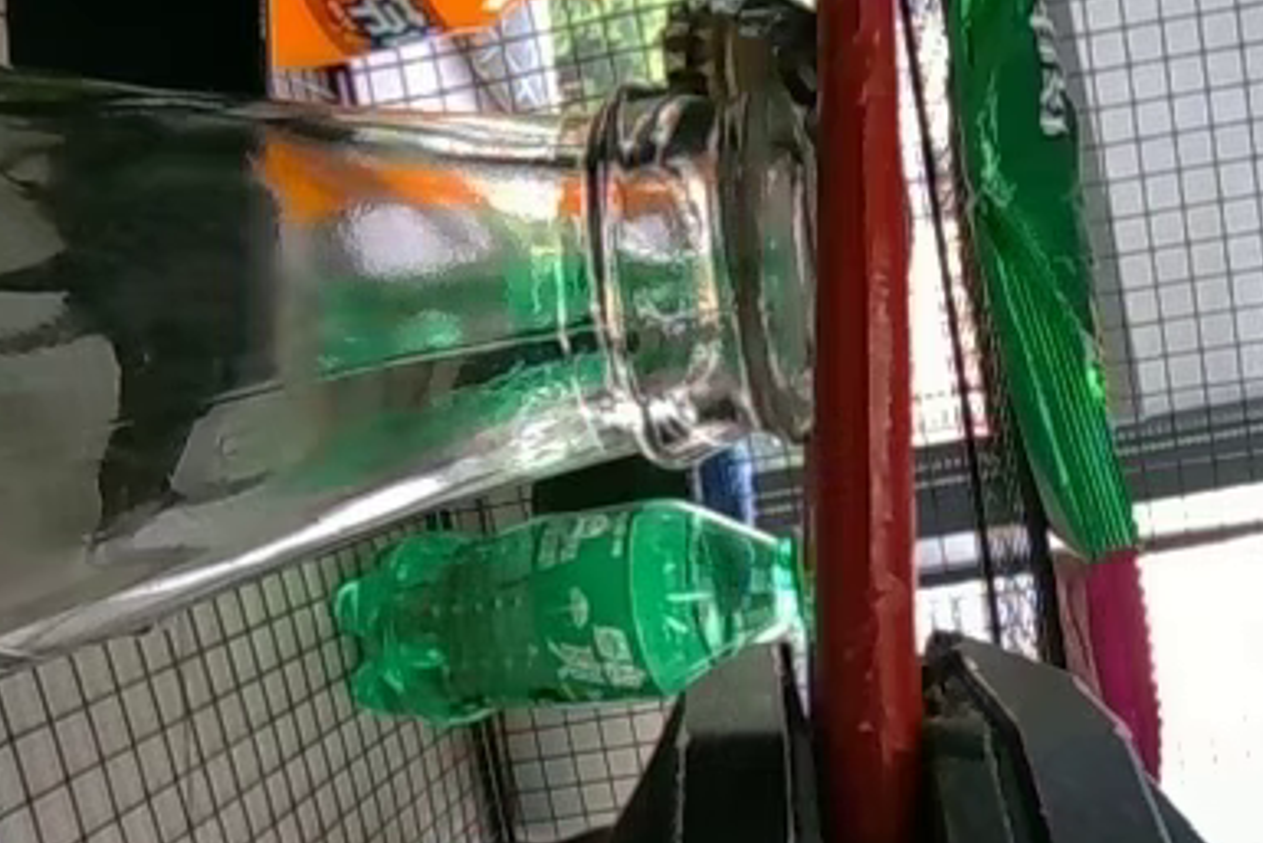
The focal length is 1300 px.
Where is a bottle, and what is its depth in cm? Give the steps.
Pixel: (601, 605)
Edges: (554, 515), (582, 703)
Apparent span = sqrt((582 - 554)^2 + (703 - 515)^2) = 190 px
True span: about 5.6 cm
Depth = focal length * true span / apparent span = 1300 * 5.6 / 190 = 38.3 cm
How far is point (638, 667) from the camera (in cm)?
37.3
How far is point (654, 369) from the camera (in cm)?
12.1
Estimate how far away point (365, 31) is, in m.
0.357
